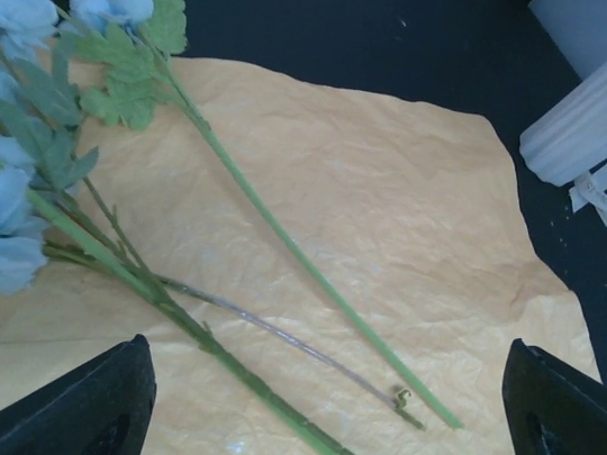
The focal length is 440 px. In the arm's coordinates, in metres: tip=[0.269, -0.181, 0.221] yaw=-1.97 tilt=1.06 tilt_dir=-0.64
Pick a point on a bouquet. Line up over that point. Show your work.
Bouquet: at (121, 26)
Spot straight below the gripper: (193, 442)
Offset right in the picture ≈ -0.112 m
Offset up in the picture ≈ 0.292 m
Picture right, in the arm's axes = (cos(yaw), sin(yaw)) = (cos(-1.97), sin(-1.97)) = (-0.389, -0.921)
Picture up, in the arm's axes = (-sin(yaw), cos(yaw)) = (0.921, -0.389)
Move = offset right × picture right + offset up × picture up = -0.112 × (-0.389, -0.921) + 0.292 × (0.921, -0.389) = (0.312, -0.010) m
New position = tip + move = (0.269, -0.181) + (0.312, -0.010) = (0.581, -0.191) m
Length of the move = √(0.312² + (-0.010)²) = 0.312 m
Lined up already (within 0.02 m)? 0.312 ≥ 0.02, so no
